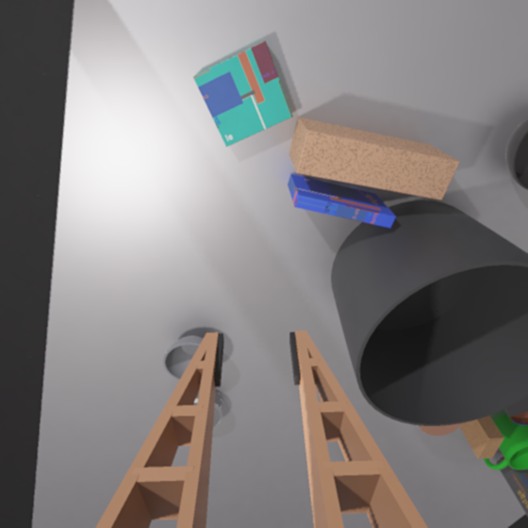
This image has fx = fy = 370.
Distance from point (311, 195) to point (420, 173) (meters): 0.118
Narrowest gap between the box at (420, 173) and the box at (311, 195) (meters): 0.023
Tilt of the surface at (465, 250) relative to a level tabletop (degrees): 88
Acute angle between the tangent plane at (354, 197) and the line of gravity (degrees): 0
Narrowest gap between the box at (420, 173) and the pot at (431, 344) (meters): 0.025
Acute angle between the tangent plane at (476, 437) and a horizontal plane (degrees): 90
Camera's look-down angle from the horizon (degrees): 59
